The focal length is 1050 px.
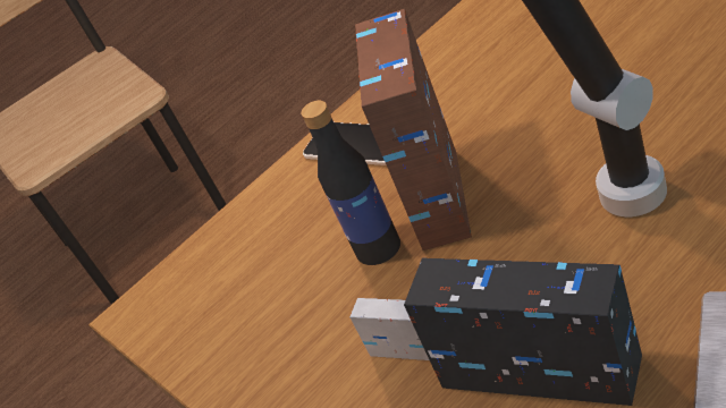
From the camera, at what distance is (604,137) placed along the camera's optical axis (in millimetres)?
1166

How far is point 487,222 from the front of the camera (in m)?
1.291

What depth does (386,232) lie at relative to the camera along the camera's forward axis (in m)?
1.279

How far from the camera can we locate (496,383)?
1.088 meters

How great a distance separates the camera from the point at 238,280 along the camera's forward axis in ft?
4.481

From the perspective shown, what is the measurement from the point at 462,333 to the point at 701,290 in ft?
0.895

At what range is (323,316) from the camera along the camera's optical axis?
1.267 meters

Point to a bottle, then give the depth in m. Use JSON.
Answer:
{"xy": [351, 189], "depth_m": 1.219}

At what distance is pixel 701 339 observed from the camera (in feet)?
3.451

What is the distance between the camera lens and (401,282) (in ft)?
4.152

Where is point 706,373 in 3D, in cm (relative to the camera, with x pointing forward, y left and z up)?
(102.2, -33.7, -16.7)

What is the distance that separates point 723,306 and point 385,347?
36.5 centimetres

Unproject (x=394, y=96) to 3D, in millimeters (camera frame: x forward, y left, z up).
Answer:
(1136, -34, 116)

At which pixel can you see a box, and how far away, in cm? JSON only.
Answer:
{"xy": [387, 329], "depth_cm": 114.5}

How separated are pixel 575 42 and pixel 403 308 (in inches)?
13.18

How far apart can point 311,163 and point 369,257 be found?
0.248m
